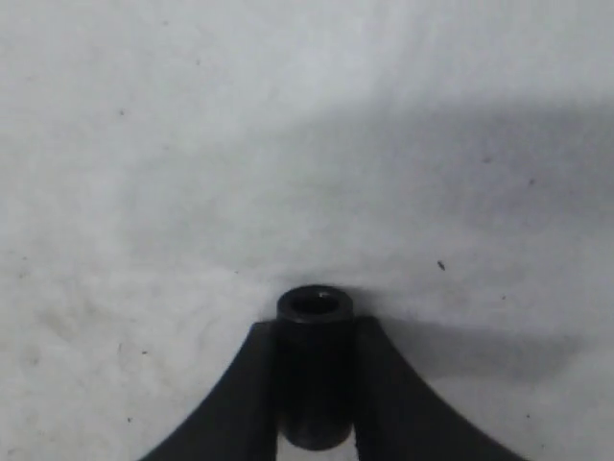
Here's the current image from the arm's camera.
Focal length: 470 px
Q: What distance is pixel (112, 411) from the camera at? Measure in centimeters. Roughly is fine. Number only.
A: 14
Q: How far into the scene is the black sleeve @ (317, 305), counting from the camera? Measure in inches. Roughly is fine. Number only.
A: 5
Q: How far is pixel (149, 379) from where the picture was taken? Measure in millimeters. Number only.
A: 134
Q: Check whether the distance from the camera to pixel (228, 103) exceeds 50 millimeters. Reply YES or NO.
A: YES.
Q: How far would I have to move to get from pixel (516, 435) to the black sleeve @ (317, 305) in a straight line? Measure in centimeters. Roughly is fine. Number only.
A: 6
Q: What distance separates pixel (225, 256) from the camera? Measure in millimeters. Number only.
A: 120
